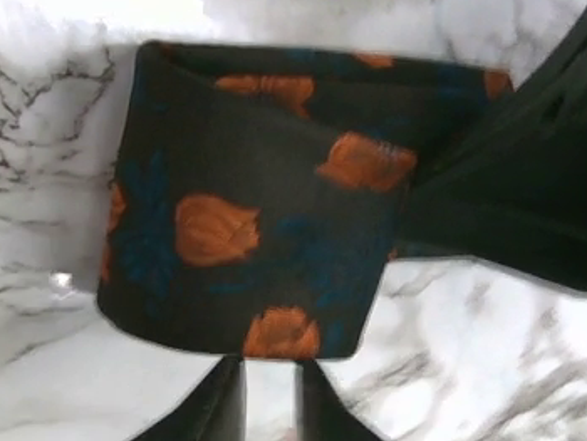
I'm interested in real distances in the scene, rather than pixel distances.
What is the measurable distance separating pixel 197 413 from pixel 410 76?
16.4 cm

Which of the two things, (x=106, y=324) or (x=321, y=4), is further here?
(x=321, y=4)

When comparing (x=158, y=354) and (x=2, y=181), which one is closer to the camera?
(x=2, y=181)

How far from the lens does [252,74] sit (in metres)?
0.201

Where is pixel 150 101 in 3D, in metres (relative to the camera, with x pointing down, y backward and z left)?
(-0.028, -0.158, 0.034)

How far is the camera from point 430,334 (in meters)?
0.282

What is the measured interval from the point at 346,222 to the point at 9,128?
0.298ft

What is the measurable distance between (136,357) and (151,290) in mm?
53

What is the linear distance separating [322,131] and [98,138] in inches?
2.66

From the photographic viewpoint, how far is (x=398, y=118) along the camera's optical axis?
23.2 cm

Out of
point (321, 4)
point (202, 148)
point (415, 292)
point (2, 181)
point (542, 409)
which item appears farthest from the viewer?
point (542, 409)

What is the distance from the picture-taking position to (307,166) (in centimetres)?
16.0

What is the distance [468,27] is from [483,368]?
0.154 metres

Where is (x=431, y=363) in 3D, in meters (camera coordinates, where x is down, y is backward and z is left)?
(0.063, -0.287, -0.061)

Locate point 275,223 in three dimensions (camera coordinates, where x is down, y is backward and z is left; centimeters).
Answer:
(0.1, -16.3, 0.4)

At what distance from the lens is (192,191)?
0.514 feet

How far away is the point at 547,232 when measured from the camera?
211 mm

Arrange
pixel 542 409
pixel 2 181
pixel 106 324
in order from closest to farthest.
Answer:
pixel 2 181, pixel 106 324, pixel 542 409

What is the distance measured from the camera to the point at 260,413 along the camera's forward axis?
239 mm

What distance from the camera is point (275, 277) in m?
0.167

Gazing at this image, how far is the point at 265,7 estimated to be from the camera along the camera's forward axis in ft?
0.682

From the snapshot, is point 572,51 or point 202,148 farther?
point 572,51

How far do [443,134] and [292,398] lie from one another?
113 millimetres
